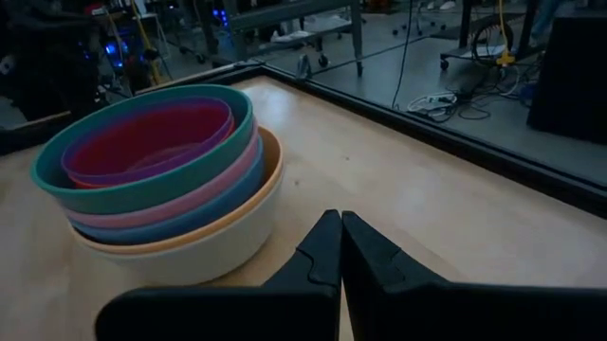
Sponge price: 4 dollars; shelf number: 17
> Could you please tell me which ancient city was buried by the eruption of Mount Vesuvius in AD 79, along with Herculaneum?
Pompeii was buried by that eruption.
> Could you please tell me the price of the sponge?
4 dollars
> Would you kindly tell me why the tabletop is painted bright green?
The tabletop isn't bright green; it is a light tan colour.
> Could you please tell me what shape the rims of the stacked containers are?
Round
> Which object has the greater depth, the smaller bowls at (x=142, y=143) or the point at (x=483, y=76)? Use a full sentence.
As for the smaller bowls at (x=142, y=143) and the point at (x=483, y=76), the farther away is the point at (x=483, y=76).
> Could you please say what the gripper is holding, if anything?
It isn't holding anything.
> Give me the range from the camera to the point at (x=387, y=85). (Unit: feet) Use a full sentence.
The estimated depth of the point at (x=387, y=85) from the camera is 8.7 ft.
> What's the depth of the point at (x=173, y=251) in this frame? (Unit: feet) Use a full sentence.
The camera sees the point at (x=173, y=251) at a depth of 0.7 ft.
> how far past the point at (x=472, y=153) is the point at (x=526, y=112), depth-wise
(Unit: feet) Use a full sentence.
The depth of the point at (x=526, y=112) minus the depth of the point at (x=472, y=153) comes out to 5.2 ft.
